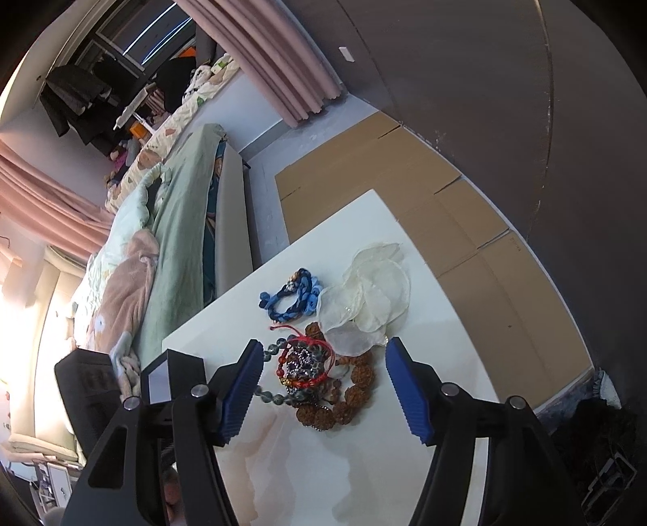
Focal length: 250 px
Question: Which has the larger depth value, the spot at 187,410 or the spot at 235,306?
Answer: The spot at 235,306 sits farther back.

Question: From where the camera stands, is the spot at 451,331 or the spot at 504,421 closer?
Answer: The spot at 504,421 is closer to the camera.

Question: Quick one: depth of the spot at 160,229? Roughly is fine.
Answer: The camera is 673mm from the spot at 160,229.

Question: The spot at 403,384 vs the spot at 312,85, which is nearer the lens?
Answer: Should be the spot at 403,384.

